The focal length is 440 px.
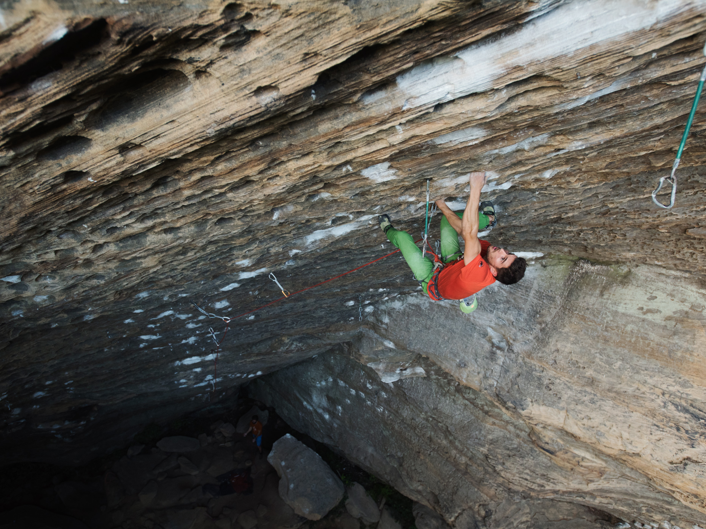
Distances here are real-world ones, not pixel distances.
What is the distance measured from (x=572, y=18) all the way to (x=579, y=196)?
6.49 ft

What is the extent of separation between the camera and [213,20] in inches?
77.3

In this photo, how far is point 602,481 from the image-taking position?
5.10m

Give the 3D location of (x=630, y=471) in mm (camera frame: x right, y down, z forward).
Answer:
(3107, 2322, 4765)

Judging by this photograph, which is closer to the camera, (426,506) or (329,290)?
(329,290)

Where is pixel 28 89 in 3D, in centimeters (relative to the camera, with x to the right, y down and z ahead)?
(-151, -81, 207)

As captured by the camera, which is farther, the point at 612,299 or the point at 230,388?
the point at 230,388

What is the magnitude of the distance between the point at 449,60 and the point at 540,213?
7.37ft

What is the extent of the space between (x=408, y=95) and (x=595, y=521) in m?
6.90

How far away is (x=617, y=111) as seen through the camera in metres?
2.65

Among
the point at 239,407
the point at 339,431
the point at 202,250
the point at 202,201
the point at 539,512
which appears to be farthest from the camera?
the point at 239,407

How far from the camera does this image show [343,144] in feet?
9.77

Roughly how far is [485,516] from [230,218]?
5862mm

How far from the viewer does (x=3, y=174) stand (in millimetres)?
2553

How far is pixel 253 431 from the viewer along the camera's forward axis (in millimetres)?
9979

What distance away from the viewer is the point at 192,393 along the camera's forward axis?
28.9 ft

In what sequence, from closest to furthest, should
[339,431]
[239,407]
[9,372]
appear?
[9,372] < [339,431] < [239,407]

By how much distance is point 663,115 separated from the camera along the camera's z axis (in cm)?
259

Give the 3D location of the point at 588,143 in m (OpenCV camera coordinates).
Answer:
(1.62, -0.83, 2.98)

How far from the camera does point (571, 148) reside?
3.07 m

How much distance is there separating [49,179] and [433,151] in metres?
2.46

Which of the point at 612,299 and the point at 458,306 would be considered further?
the point at 458,306

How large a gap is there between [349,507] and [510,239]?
676cm
